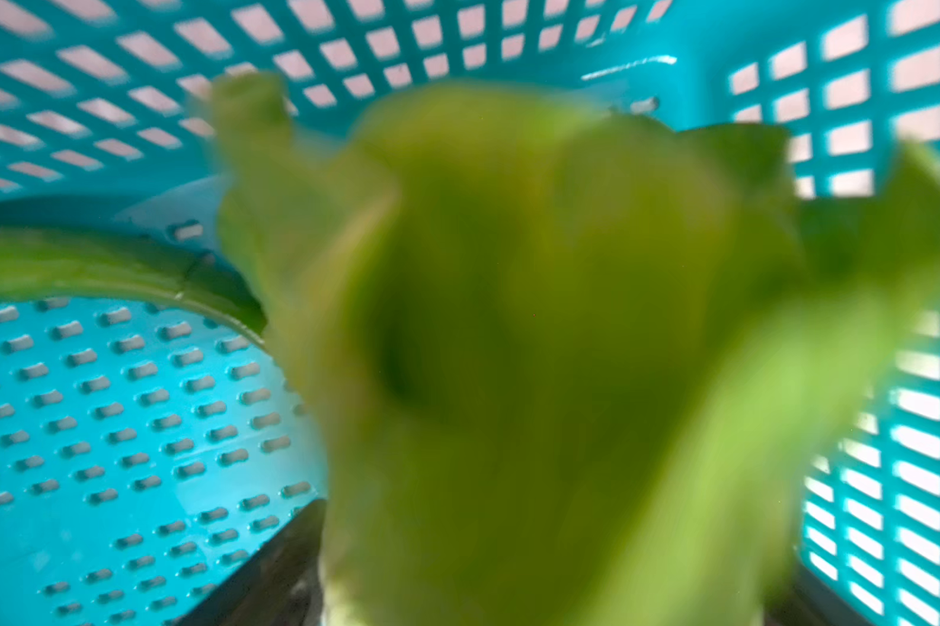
To center the gripper on the teal basket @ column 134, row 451, go left or right?

Left

If the gripper moves 2.9 centimetres in the direction it points, is it still short of the teal basket, or not?

Yes

